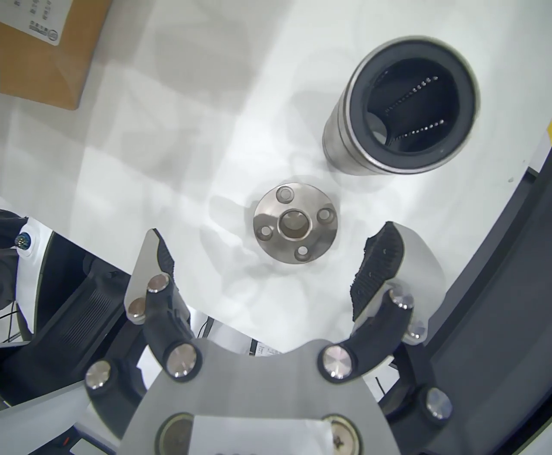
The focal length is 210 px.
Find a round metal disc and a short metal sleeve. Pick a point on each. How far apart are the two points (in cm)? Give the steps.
Round metal disc: pixel (294, 224), depth ≈ 15.4 cm
Short metal sleeve: pixel (400, 108), depth ≈ 11.1 cm
Difference across the image ≈ 8.7 cm
Depth difference = 15.4 − 11.1 = 4.3 cm
Total distance = √(difference across the image² + depth difference²) = √(8.7² + 4.3²) = 9.7 cm
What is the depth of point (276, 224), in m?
0.155
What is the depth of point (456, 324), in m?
0.341
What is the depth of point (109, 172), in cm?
17.5
